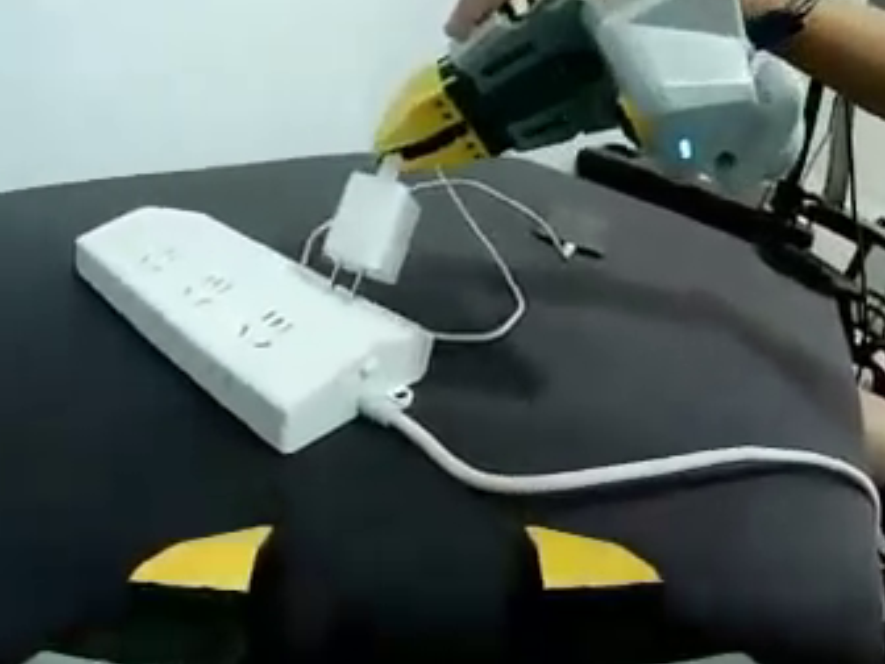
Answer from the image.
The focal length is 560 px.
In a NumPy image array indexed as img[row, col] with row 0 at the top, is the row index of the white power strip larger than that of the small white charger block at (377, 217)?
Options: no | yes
yes
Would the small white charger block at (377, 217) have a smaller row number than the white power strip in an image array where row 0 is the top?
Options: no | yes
yes
